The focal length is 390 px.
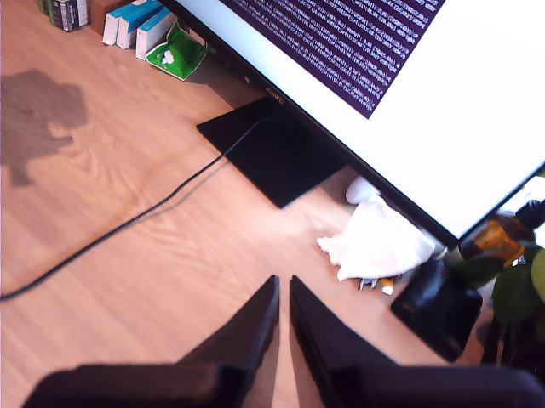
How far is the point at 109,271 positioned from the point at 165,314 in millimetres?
76

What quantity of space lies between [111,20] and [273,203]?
1.273 ft

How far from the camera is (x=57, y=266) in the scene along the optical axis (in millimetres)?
396

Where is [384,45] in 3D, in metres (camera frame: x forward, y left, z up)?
(0.385, -0.106, 0.157)

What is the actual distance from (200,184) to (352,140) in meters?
0.207

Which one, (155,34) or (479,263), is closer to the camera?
(479,263)

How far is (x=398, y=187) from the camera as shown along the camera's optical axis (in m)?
0.432

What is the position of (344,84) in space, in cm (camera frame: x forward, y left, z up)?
(42.8, -7.4, 13.2)

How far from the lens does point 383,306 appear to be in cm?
48.2

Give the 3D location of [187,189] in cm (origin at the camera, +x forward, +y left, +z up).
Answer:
(50.6, 11.7, 1.8)

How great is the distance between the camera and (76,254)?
16.09 inches

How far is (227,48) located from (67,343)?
0.391m

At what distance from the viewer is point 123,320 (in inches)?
15.11

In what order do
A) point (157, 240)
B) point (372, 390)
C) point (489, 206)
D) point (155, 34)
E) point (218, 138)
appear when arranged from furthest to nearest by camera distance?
point (155, 34), point (218, 138), point (157, 240), point (489, 206), point (372, 390)

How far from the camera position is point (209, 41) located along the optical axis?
0.532m

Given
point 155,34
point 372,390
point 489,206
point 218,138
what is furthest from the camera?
point 155,34

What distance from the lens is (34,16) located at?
2.062ft

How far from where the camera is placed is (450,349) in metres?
0.453

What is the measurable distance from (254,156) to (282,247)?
154 millimetres

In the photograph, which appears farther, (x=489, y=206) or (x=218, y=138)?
(x=218, y=138)

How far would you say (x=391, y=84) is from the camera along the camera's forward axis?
0.395m

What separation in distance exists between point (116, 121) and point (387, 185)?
0.376m

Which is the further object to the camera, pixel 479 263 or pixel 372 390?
pixel 479 263
